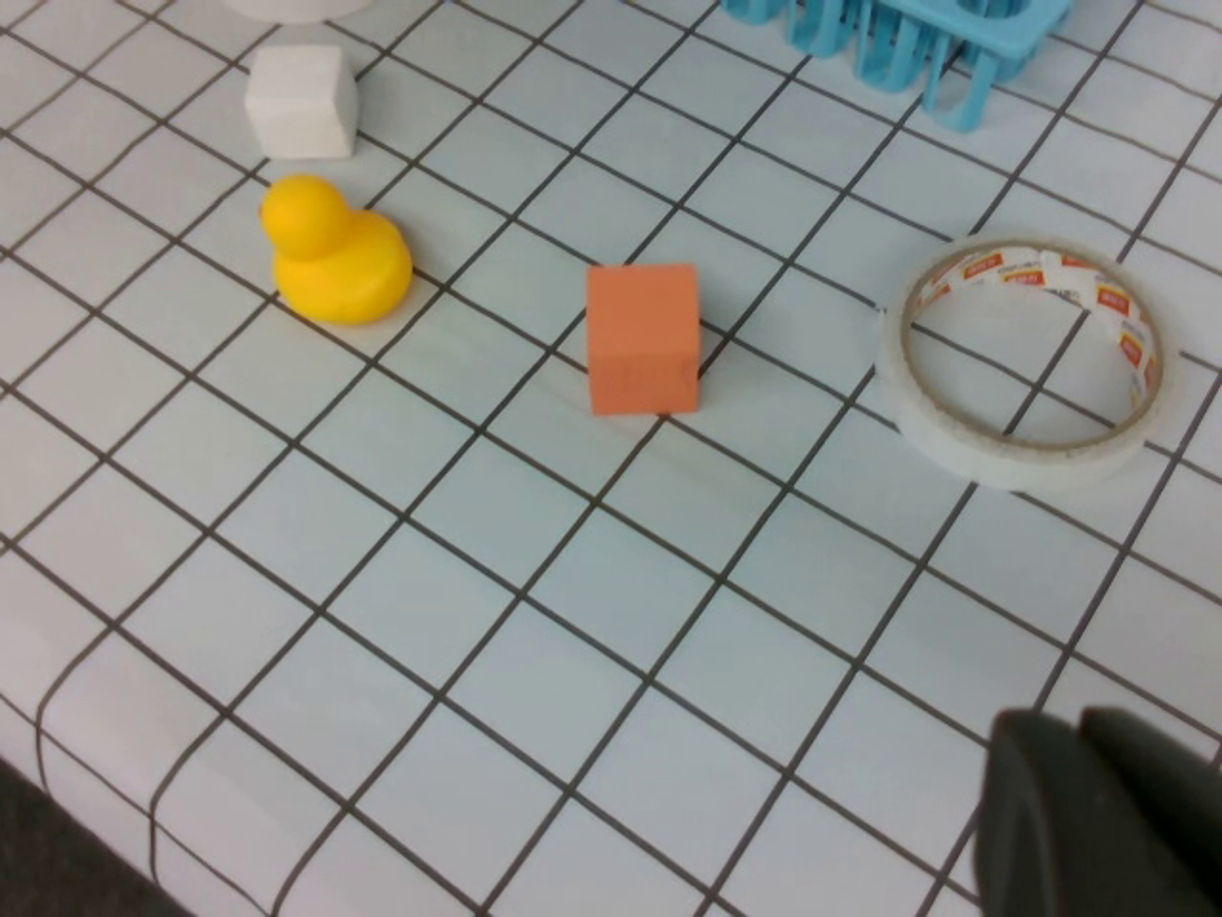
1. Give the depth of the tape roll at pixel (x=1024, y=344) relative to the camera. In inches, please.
15.9 inches
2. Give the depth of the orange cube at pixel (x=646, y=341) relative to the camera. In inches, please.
14.4 inches
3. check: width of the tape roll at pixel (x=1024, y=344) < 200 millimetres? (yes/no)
Yes
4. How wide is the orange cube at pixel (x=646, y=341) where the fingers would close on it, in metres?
0.036 metres
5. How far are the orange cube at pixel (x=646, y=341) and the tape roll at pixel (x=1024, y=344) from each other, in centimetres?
13.9 centimetres
